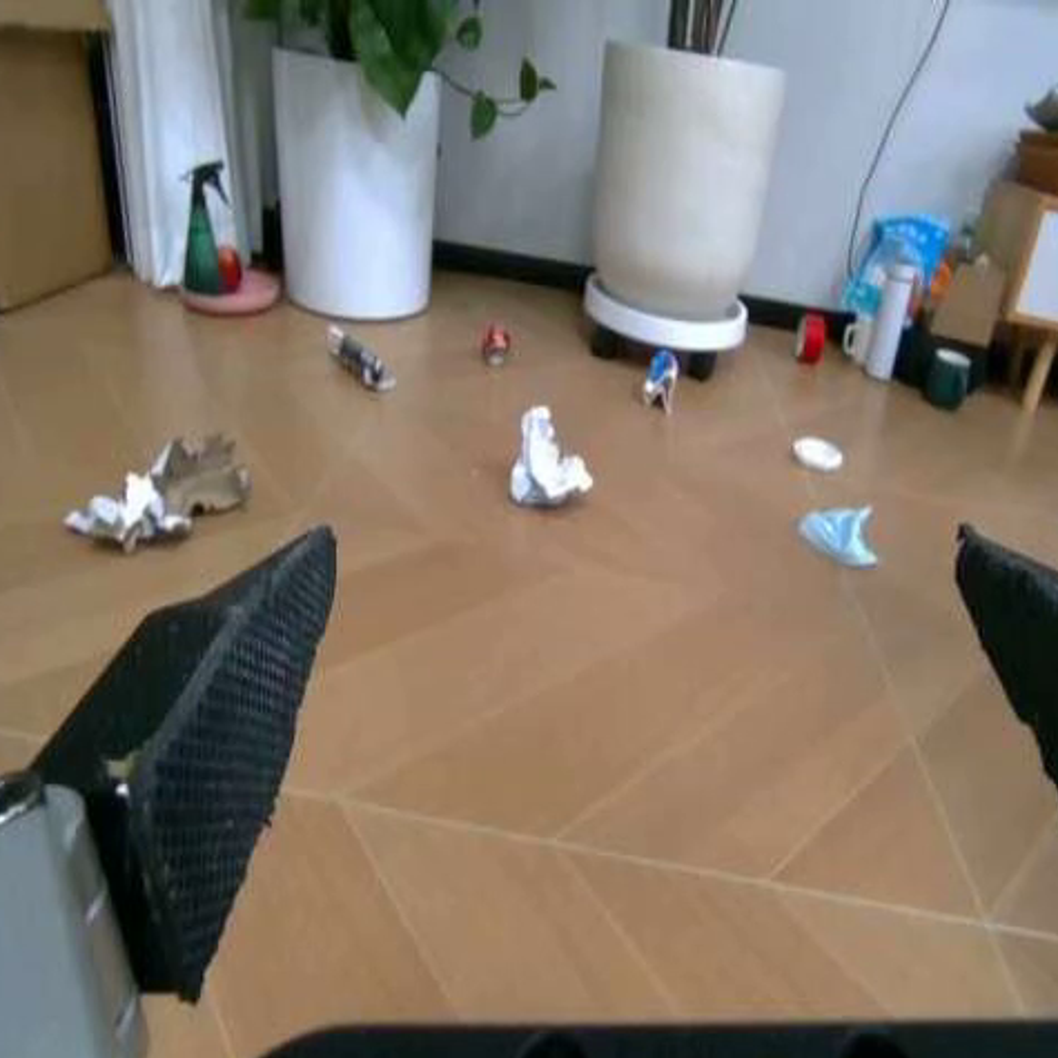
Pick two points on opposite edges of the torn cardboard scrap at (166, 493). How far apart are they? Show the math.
Physical span ≈ 20.3 cm
Edges: (92, 536), (232, 457)
Span in pixels = sqrt((232 - 92)^2 + (536 - 457)^2) = 161 px
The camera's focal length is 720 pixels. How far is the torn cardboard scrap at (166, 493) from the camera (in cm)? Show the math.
Depth = focal length * physical span / span in pixels = 720 * 20.3 / 161 = 90.8 cm
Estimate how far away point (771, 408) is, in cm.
159.7
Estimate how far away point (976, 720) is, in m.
0.881
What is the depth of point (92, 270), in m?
1.618
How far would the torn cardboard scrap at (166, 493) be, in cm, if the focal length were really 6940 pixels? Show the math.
Depth = focal length * physical span / span in pixels = 6940 * 20.3 / 161 = 875.0 cm
